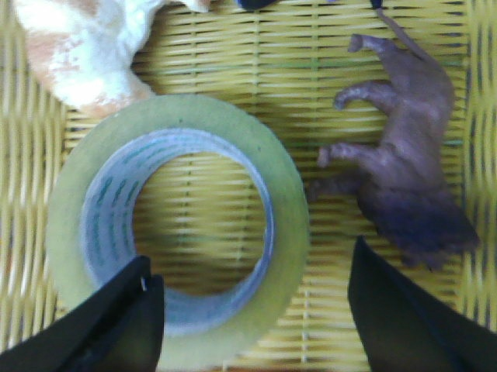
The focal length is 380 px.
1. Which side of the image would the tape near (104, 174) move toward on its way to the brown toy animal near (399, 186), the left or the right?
right
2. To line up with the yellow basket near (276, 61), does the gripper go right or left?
right
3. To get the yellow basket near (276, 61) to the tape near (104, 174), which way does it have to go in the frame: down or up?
down
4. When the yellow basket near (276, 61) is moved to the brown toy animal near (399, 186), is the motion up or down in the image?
down
